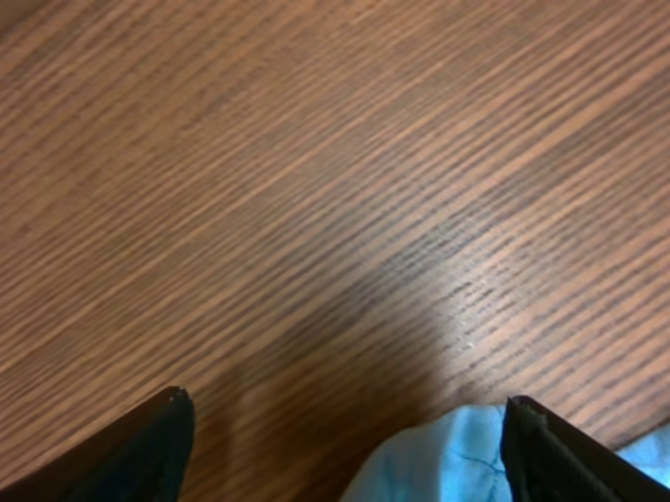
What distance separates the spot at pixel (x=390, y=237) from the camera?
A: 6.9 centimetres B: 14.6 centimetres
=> B
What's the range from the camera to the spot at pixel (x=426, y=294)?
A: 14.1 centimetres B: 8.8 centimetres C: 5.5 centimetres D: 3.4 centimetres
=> A
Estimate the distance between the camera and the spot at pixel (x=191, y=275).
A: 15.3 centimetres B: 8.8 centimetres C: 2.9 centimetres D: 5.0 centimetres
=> A
